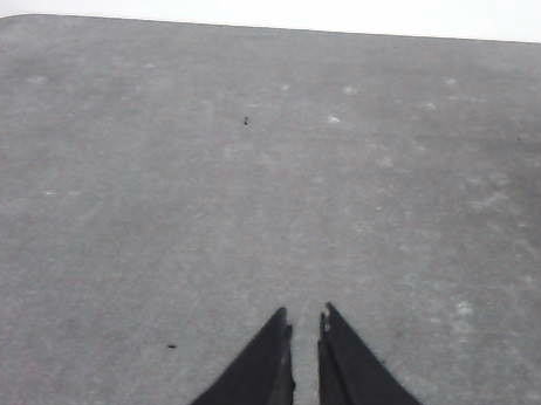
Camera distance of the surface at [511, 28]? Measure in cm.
67.7
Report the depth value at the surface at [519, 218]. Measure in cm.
35.3
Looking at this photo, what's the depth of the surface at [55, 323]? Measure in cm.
27.3
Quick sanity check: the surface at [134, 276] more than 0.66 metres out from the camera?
no
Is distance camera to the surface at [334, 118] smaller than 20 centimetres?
no
